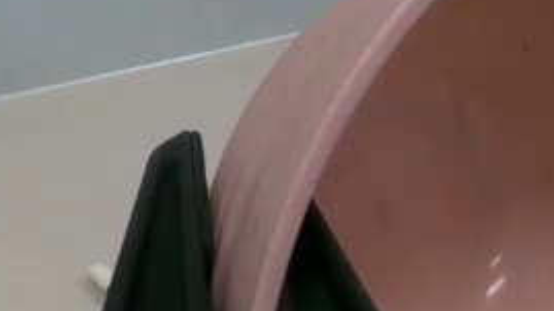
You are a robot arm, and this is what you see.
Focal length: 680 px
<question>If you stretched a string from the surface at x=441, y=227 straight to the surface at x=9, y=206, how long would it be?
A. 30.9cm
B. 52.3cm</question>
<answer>B</answer>
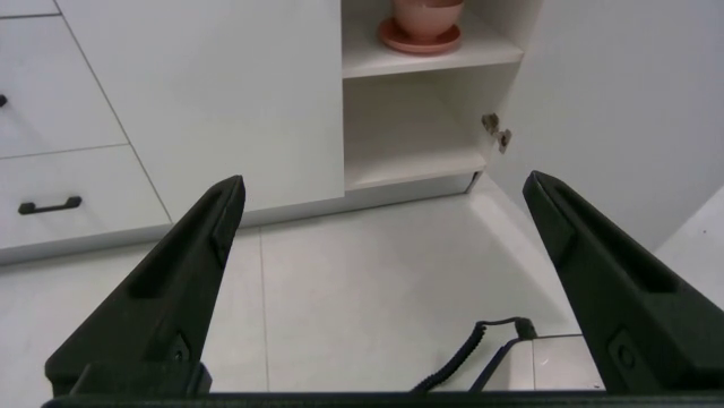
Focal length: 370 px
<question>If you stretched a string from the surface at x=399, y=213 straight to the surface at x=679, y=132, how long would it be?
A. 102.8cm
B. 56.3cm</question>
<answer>B</answer>
